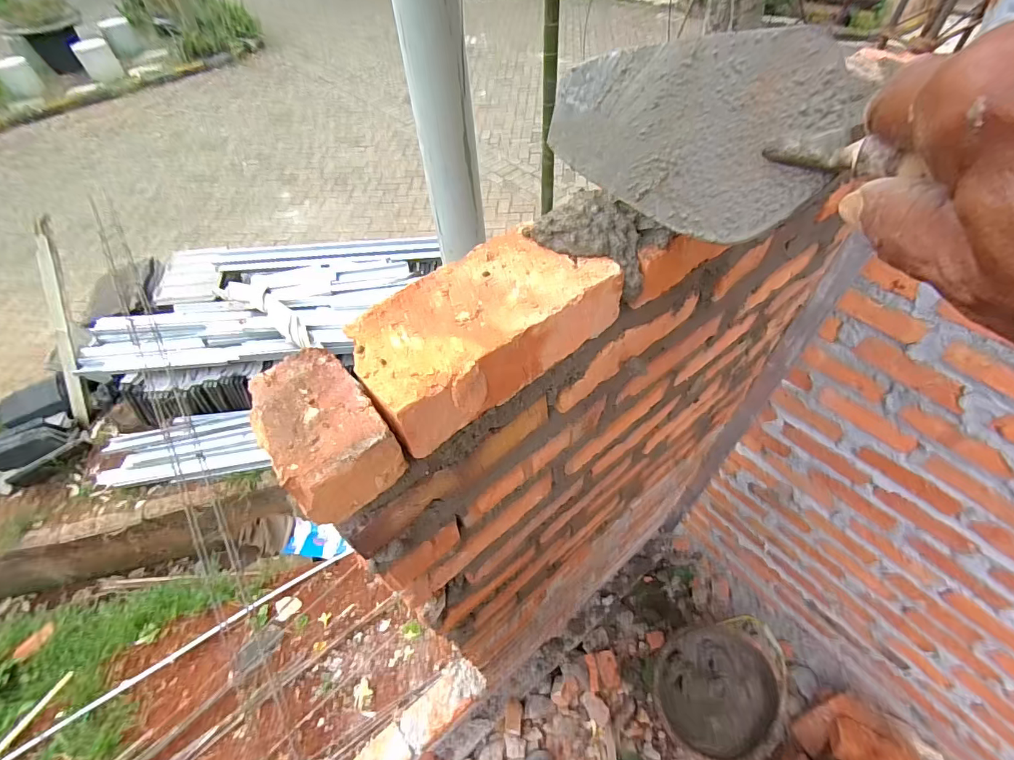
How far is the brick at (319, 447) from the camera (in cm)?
22.8
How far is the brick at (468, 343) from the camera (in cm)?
26.5
